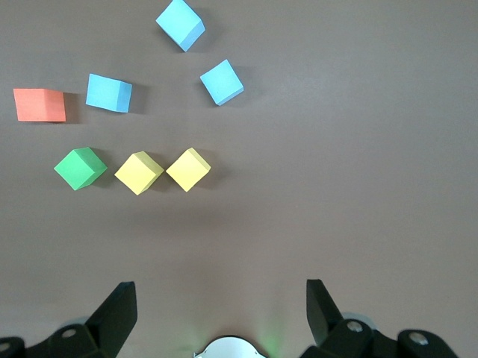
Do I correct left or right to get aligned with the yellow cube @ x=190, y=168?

Left.

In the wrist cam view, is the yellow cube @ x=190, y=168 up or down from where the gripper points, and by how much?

Up by 3.6 cm.

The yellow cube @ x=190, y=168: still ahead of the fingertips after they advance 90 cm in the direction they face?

No.

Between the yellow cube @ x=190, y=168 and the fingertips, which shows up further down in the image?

The fingertips.

